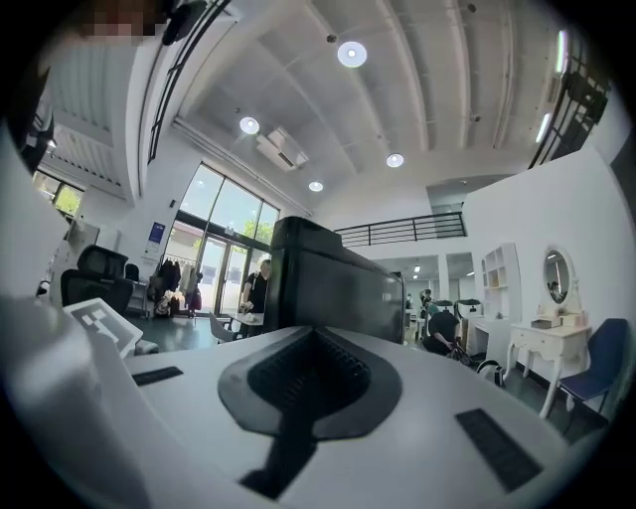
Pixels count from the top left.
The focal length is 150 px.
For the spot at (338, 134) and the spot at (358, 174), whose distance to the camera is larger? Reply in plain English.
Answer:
The farther one is the spot at (358, 174).
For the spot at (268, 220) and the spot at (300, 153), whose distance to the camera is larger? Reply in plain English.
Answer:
The farther one is the spot at (268, 220).
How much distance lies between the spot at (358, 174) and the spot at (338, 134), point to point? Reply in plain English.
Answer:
6 ft or so.
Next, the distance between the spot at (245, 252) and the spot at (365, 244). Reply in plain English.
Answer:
It comes to 14 ft.
